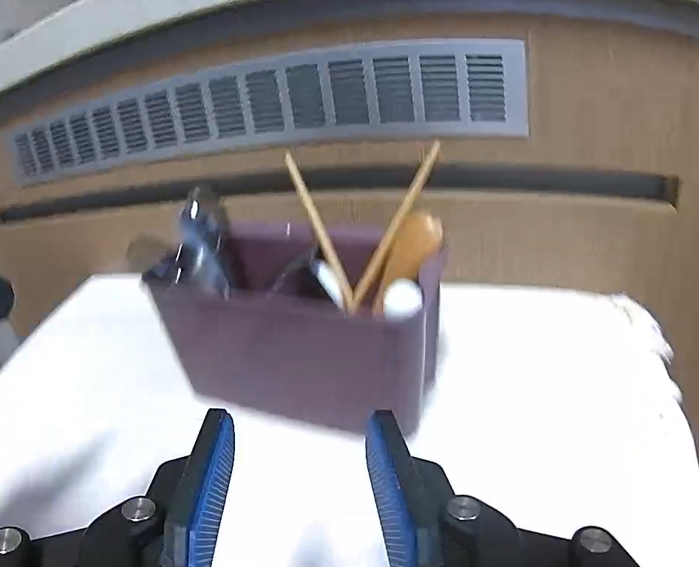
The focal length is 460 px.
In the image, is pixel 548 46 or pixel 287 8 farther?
pixel 287 8

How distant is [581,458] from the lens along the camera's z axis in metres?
0.242

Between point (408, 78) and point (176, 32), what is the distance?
213mm

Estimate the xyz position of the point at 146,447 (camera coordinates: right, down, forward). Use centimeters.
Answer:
(-14.3, 11.7, 28.6)

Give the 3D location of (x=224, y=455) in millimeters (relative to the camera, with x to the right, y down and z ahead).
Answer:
(-29, 41, 101)

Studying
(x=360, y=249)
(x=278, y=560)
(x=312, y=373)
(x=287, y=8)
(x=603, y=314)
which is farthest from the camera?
(x=603, y=314)

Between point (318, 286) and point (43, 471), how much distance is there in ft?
0.824

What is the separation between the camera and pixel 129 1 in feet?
1.028

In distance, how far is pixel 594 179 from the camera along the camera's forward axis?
0.349 m

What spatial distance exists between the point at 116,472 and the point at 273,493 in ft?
0.381

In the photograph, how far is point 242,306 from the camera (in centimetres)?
25.0

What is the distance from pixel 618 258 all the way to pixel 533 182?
110 millimetres

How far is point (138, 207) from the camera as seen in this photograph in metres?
0.464

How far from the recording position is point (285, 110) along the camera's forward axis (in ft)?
1.225

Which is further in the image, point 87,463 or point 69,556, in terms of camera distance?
point 87,463

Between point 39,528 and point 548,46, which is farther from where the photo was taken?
point 548,46

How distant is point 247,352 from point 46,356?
0.890 feet

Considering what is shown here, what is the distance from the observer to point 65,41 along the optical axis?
339 mm

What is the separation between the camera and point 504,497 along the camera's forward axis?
231 millimetres

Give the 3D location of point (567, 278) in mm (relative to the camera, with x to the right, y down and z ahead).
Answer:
(205, -6, 394)

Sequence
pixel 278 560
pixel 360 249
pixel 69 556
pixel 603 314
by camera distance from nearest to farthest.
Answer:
pixel 69 556 → pixel 278 560 → pixel 360 249 → pixel 603 314

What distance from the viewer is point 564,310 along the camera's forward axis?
1.222 feet

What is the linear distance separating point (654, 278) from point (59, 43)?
24.71 inches
